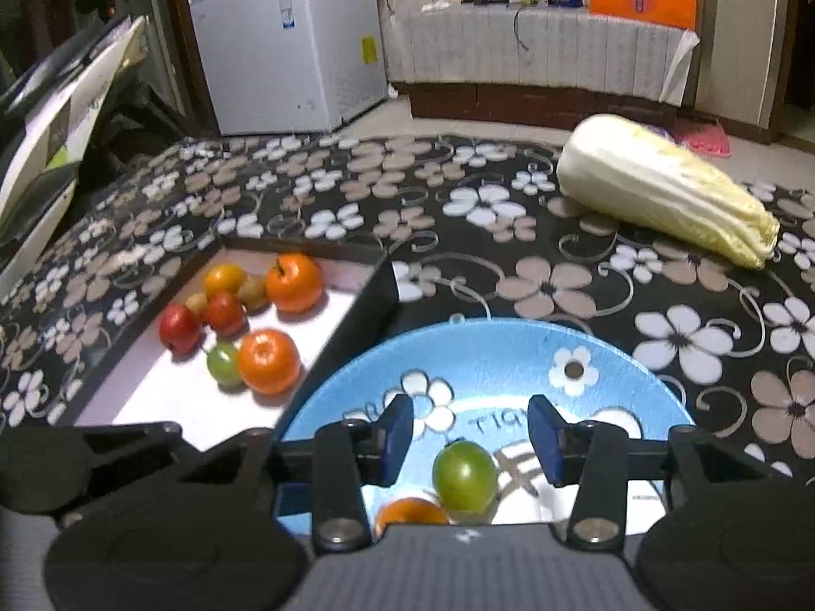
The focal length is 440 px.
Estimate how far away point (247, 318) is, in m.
0.306
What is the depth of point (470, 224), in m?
0.384
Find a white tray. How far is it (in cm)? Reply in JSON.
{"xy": [169, 396], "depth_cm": 25.3}
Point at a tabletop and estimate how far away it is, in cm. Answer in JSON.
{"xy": [668, 302], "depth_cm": 29.9}
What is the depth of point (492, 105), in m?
1.729
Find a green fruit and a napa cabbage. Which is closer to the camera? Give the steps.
Green fruit: pixel (465, 478), depth ≈ 17.8 cm
Napa cabbage: pixel (662, 199), depth ≈ 32.5 cm
Compare the depths: 17.8 < 32.5
Closer: green fruit
